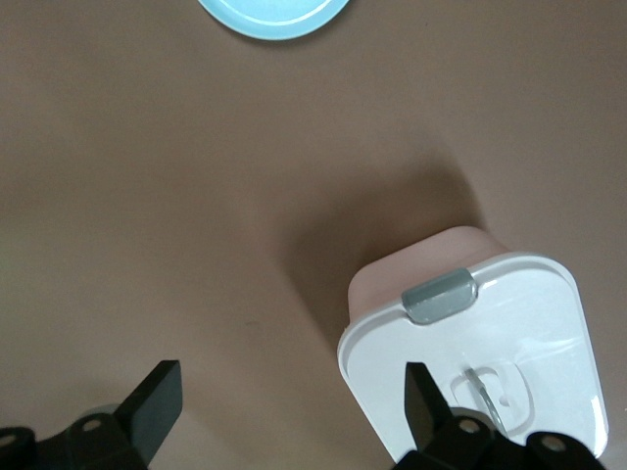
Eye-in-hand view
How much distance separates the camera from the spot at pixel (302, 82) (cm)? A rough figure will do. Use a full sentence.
The spot at pixel (302, 82) lies at roughly 40 centimetres from the camera.
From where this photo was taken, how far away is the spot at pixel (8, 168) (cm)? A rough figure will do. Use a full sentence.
The spot at pixel (8, 168) is at a depth of 43 centimetres.
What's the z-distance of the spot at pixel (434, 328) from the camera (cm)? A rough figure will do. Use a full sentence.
The camera sees the spot at pixel (434, 328) at a depth of 35 centimetres.
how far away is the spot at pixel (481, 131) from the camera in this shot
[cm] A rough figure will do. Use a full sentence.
Looking through the camera, the spot at pixel (481, 131) is about 43 centimetres away.
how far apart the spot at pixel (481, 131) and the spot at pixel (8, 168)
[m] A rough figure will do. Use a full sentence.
A string stretched from the spot at pixel (481, 131) to the spot at pixel (8, 168) would measure 0.54 metres.
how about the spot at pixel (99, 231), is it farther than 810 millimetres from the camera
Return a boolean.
false
